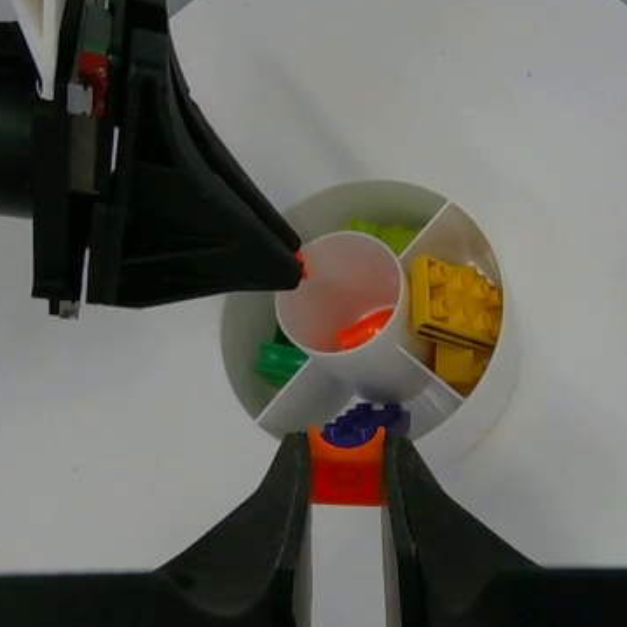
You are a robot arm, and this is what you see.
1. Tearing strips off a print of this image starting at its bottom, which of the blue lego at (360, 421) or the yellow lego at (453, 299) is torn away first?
The blue lego
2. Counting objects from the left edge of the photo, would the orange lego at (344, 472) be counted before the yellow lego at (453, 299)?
Yes
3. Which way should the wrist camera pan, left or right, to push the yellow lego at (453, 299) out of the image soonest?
Left
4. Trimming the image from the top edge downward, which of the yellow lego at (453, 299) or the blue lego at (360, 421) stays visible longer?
The blue lego
